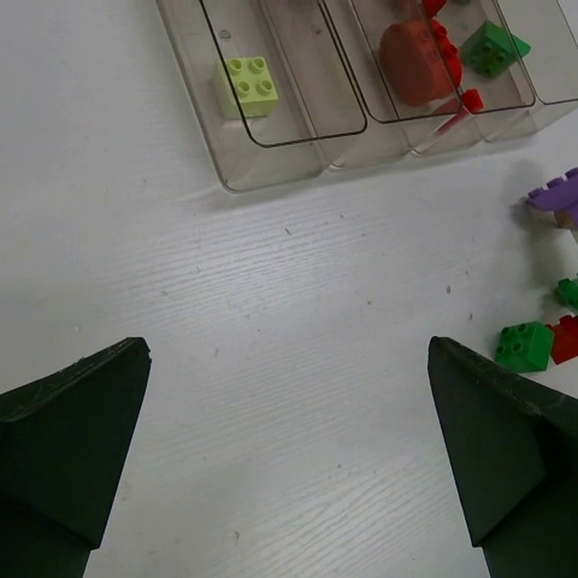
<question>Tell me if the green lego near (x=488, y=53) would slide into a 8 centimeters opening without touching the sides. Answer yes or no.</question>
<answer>Yes.</answer>
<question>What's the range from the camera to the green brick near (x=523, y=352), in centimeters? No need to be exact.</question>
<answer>Around 33 centimeters.</answer>
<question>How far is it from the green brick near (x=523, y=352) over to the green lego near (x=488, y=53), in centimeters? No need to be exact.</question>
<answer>Around 26 centimeters.</answer>
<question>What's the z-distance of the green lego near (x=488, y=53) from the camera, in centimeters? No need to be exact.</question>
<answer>Around 40 centimeters.</answer>
